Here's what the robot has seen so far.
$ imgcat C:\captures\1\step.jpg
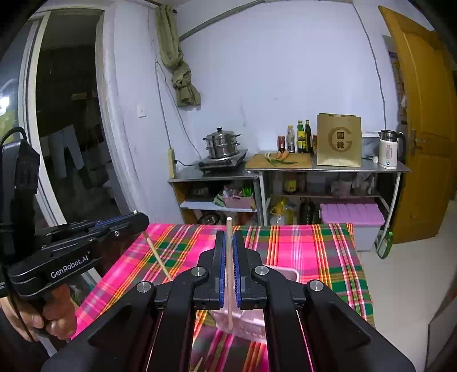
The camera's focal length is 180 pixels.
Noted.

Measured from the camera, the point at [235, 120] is 58 in away.
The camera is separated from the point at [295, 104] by 48 in.
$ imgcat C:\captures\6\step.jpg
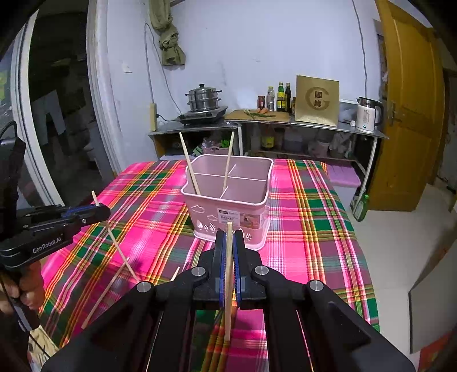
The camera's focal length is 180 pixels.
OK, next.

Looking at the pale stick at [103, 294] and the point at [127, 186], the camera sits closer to the pale stick at [103, 294].
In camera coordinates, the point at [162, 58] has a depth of 47 in.
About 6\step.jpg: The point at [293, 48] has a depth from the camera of 40 in.
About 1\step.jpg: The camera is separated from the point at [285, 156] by 46 in.
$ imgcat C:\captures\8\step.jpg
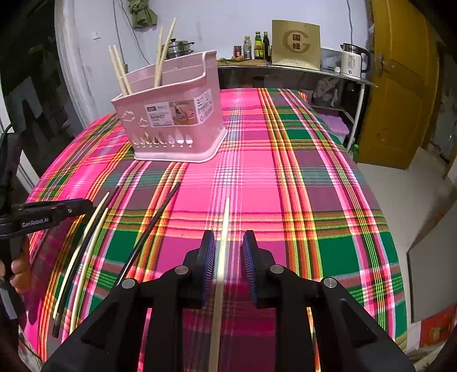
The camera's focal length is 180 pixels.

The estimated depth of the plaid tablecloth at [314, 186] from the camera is 7 in.
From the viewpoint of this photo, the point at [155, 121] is 8 in away.
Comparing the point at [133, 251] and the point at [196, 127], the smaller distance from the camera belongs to the point at [133, 251].
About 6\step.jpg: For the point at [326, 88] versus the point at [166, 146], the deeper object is the point at [166, 146].
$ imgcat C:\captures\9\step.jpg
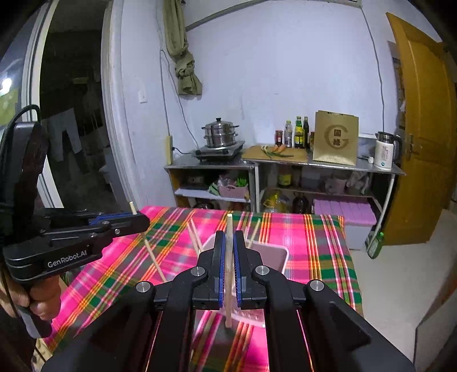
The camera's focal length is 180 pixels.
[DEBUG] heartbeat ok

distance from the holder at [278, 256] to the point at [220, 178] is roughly 43 in
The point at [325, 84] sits 42 in from the camera.
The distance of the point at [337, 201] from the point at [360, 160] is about 16 in.
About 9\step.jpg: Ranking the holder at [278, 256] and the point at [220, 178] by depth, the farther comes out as the point at [220, 178].
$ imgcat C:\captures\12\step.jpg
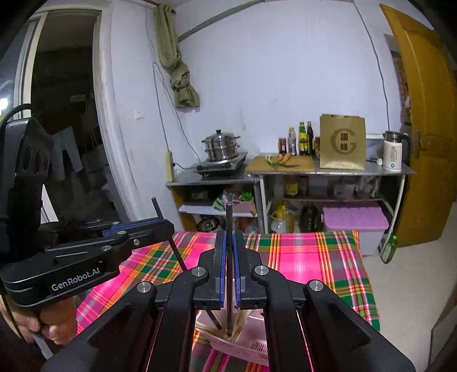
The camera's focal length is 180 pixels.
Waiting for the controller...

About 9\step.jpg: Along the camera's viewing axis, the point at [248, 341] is 9 in out.
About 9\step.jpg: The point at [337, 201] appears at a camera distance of 49 in.
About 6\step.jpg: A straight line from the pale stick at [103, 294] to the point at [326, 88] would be 51 in long.
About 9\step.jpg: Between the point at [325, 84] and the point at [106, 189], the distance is 137 in.
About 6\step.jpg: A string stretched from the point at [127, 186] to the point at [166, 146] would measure 39 in.
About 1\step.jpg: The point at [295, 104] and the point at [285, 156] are 19 in apart.
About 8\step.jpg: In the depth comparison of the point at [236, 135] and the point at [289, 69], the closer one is the point at [236, 135].
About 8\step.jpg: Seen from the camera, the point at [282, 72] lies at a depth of 42 in.
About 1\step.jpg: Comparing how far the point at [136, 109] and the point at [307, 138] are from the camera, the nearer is the point at [136, 109].
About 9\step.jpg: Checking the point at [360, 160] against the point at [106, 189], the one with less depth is the point at [360, 160].
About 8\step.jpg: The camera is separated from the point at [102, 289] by 5 in.
